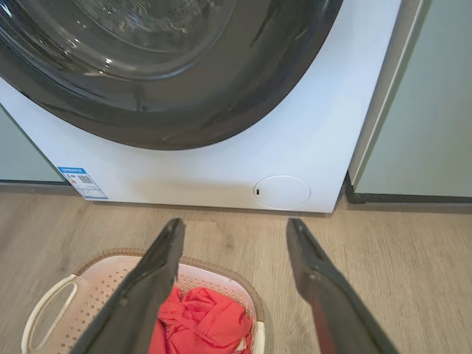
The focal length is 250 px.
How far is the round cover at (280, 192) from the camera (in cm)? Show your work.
Physical size: about 10.9 cm
Edge pixels: (255, 192), (310, 192)
Size in the image = 310 - 255 = 55 px
Depth = focal length * physical size / size in the image = 250 * 10.9 / 55 = 49.5 cm
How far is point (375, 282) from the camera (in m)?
0.476
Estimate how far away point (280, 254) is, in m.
0.530
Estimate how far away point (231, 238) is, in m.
0.568
